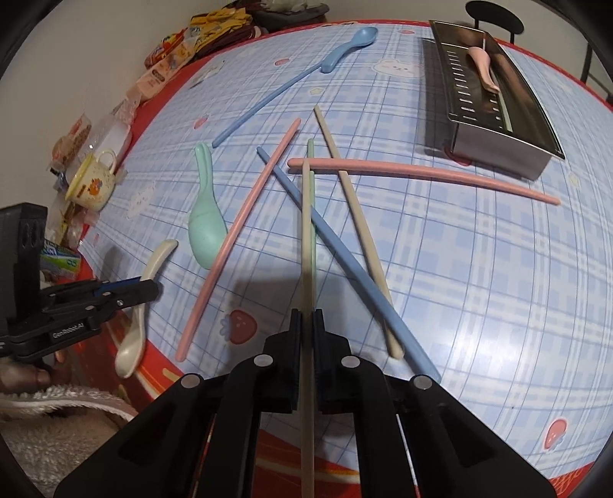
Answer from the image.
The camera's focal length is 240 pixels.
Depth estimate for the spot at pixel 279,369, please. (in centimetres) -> 7.8 centimetres.
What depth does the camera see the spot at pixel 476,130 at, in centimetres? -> 10.7 centimetres.
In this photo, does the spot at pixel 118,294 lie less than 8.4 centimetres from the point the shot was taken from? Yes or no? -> No.
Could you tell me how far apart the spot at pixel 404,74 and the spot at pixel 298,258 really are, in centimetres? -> 24.0 centimetres.
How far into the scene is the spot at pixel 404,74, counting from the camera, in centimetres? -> 19.0 centimetres.
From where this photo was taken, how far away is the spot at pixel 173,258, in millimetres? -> 197 millimetres.
